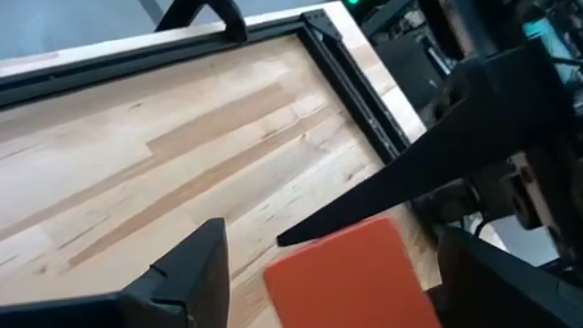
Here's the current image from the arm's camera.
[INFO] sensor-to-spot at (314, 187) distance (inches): 21.4
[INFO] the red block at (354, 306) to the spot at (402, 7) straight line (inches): 69.0
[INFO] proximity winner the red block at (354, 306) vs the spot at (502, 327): spot at (502, 327)
